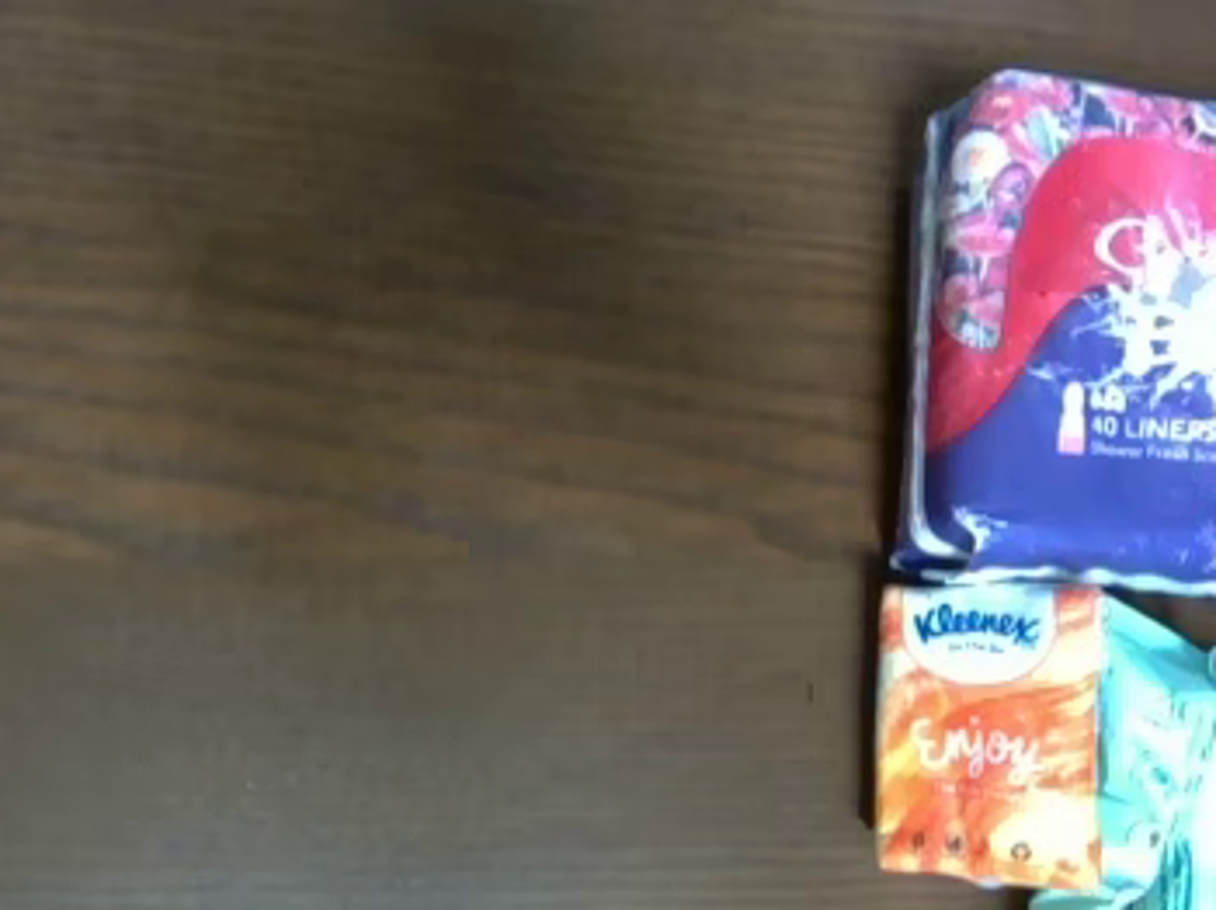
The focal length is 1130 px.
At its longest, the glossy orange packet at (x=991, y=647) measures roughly 2.9 inches.
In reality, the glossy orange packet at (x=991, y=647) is 2.0 inches wide.
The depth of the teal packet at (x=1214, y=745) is 11.2 inches.
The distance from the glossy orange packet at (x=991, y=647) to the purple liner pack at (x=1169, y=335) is 3.3 inches.
